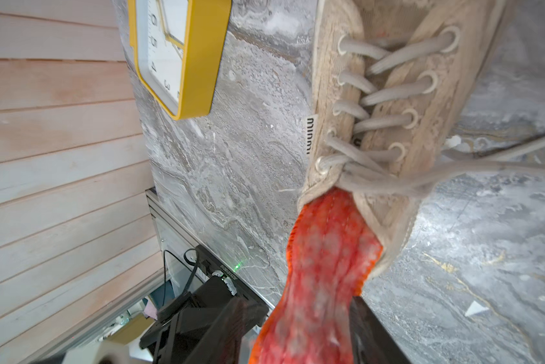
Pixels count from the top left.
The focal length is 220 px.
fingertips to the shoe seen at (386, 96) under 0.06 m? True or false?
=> false
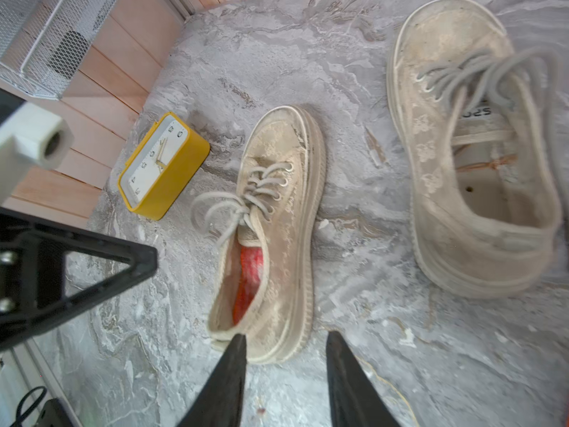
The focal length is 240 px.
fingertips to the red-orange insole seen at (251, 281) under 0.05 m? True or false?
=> false
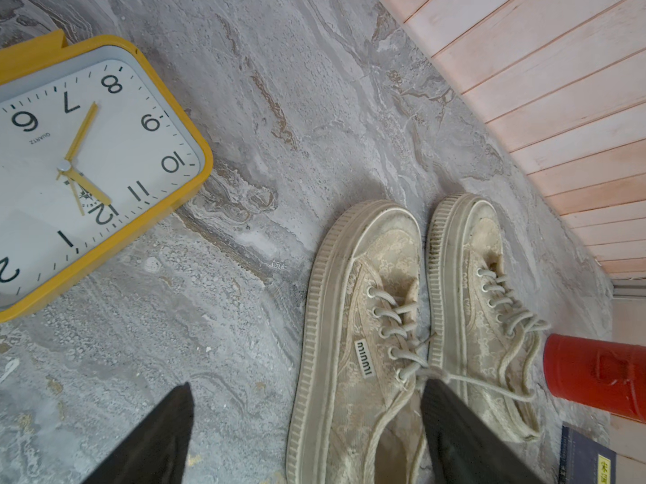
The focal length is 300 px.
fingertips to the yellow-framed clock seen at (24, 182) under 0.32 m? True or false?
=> true
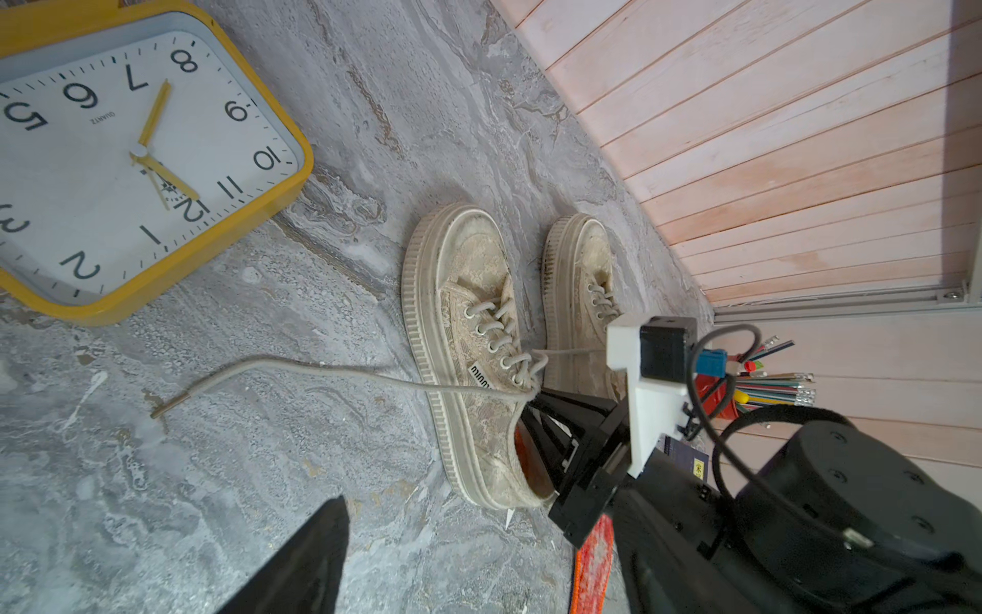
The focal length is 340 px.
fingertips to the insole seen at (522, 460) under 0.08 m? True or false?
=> false
